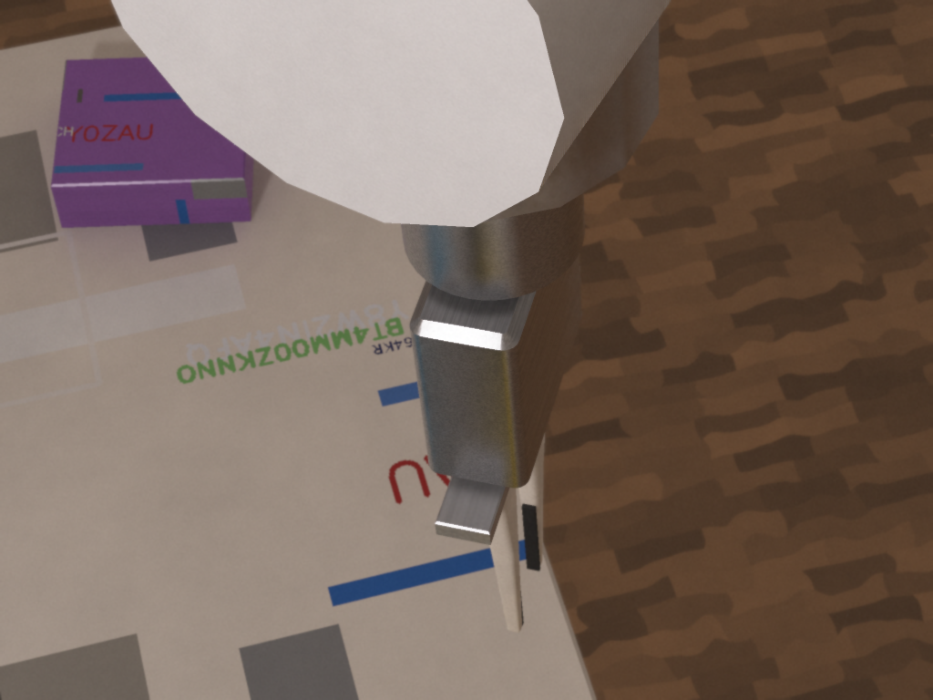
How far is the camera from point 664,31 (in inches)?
90.79

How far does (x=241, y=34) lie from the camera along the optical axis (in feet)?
1.374

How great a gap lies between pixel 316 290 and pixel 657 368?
1154 millimetres

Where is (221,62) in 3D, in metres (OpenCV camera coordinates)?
(-0.050, -0.059, 0.429)

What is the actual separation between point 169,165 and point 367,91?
515 mm

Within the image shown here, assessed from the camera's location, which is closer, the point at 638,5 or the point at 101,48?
the point at 638,5

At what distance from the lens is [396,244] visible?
92.3 cm

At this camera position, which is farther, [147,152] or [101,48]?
[101,48]

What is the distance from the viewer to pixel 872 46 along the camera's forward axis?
2.287 meters

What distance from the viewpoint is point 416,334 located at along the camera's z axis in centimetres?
51.3

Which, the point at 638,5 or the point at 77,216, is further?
the point at 77,216

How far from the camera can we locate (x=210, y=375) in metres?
0.883

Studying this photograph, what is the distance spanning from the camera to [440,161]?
417 millimetres

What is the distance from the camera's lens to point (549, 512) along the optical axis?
1.940 meters

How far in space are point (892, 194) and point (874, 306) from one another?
5.87 inches

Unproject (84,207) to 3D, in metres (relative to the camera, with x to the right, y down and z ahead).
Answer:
(-0.167, -0.062, 0.921)

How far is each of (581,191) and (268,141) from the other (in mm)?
71

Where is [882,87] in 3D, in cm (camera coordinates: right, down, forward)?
(44.5, -28.1, 225.1)

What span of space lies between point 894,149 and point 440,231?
5.803 ft

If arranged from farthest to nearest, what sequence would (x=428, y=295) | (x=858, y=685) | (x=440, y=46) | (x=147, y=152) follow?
(x=858, y=685)
(x=147, y=152)
(x=428, y=295)
(x=440, y=46)

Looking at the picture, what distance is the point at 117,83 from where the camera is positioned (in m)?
0.944

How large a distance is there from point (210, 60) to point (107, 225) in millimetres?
511

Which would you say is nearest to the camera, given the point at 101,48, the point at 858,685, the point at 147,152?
the point at 147,152
